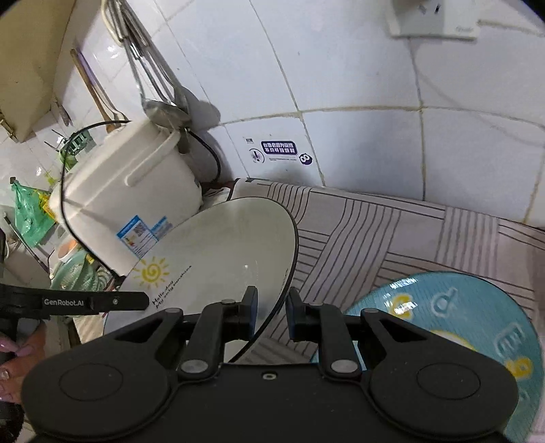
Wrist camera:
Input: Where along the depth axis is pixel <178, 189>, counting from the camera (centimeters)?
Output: About 40.3 cm from the camera.
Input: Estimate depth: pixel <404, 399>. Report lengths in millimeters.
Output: Pixel <404, 399> sits about 41 mm away.
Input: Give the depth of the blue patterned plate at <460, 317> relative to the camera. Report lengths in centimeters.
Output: Somewhere near 15.5 cm.
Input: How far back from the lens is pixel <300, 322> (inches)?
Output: 3.6 in from the camera.
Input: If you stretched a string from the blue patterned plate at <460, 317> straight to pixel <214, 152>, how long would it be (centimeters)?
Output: ~45.5 cm
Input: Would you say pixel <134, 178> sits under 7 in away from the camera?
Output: No
